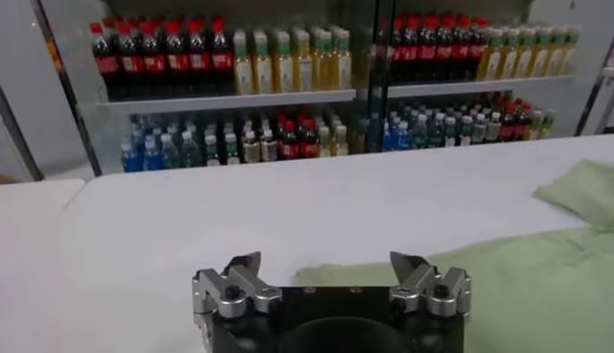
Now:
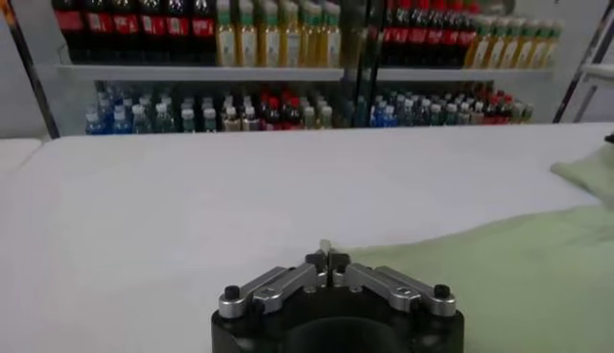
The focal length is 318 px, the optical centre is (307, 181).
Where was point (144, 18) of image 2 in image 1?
[170, 57]
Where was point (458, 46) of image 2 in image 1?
[469, 59]
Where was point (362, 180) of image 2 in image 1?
[355, 205]
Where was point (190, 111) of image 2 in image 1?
[212, 137]
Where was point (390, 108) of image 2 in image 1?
[404, 124]
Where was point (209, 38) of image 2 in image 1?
[228, 70]
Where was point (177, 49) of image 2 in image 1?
[200, 81]
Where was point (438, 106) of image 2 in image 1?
[453, 119]
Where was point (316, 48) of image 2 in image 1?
[327, 71]
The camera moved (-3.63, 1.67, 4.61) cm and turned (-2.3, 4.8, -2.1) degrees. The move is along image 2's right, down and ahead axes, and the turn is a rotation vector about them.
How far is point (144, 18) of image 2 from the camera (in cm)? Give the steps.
Match in image 1: (170, 57)
Lens distortion: small
Without the rotation = (170, 57) rotated by (2.3, -4.8, 2.1) degrees = (140, 31)
Shift in y = 31 - 18 = 13 px
Pixels from centre = 31 - 181 = -150 px
Depth = (focal length · move down - pixels from centre · move ahead) / shift = (318 · 1.67 - (-150) · 4.61) / 13 = (531.06 - (-691.5)) / 13 = 1222.56 / 13 = 94.0 cm
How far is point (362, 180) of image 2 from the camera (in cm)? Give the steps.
Match in image 1: (355, 205)
Lens distortion: small
Without the rotation = (355, 205) rotated by (2.3, -4.8, 2.1) degrees = (327, 193)
Shift in x = 327 - 362 = -35 px
Pixels from centre = 327 - 307 = 20 px
Depth = (focal length · move right - pixels from centre · move ahead) / shift = (318 · (-3.63) - 20 · 4.61) / (-35) = (-1154.34 - 92.2) / (-35) = -1246.54 / (-35) = 35.6 cm
